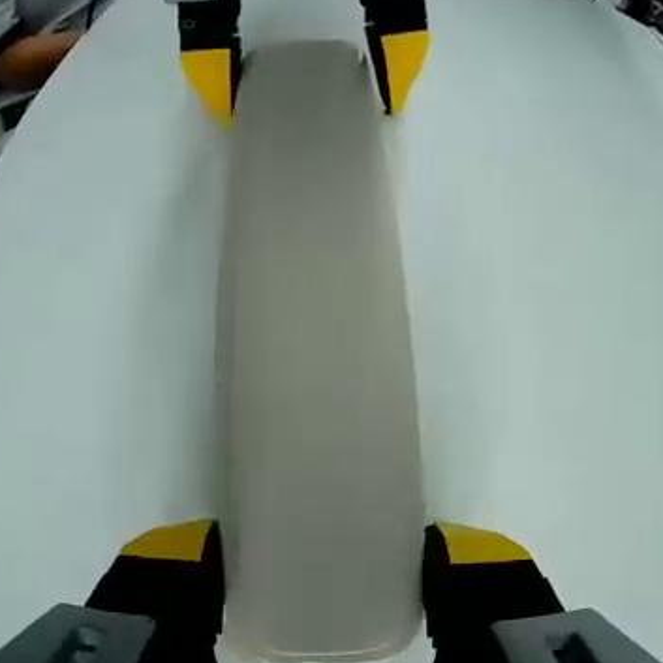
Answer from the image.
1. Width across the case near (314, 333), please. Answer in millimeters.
51mm
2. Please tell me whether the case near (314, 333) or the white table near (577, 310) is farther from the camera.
the white table
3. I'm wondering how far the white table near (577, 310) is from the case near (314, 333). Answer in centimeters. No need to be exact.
11cm
